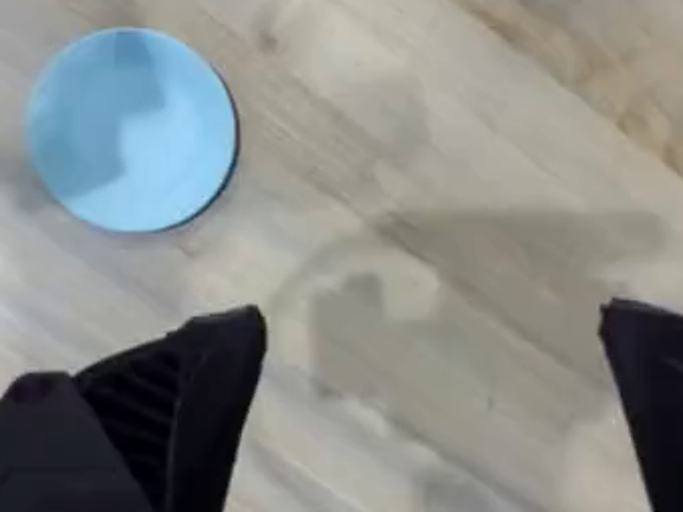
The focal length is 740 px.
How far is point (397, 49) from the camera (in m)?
0.433
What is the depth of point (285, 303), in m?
0.439
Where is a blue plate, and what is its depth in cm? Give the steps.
Location: (129, 128)
Edge pixels: (29, 130), (236, 130)
Span in pixels = 236 - 29 = 207 px
Physical span ≈ 11.5 cm
Distance from the camera = focal length · physical span / span in pixels = 740 · 11.5 / 207 = 41.1 cm
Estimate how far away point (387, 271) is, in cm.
44.2
